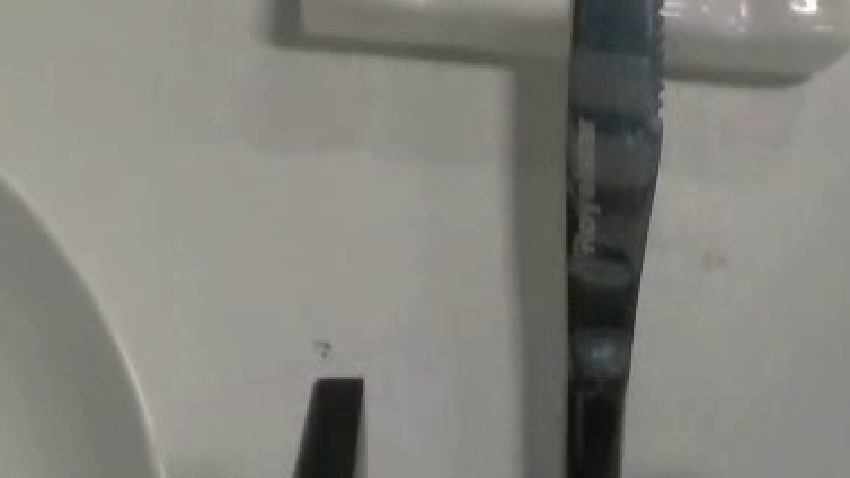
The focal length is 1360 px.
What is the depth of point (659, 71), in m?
0.250
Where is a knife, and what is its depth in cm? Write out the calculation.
Pixel: (616, 62)
Opposite edges: (566, 185), (654, 187)
Size in pixels = √((654 − 566)² + (187 − 185)²) = 88 px
Physical size ≈ 1.6 cm
Depth = focal length × physical size ÷ size in pixels = 1360 × 1.6 ÷ 88 = 24.7 cm
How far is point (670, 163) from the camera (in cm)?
26.3
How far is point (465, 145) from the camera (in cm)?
25.9
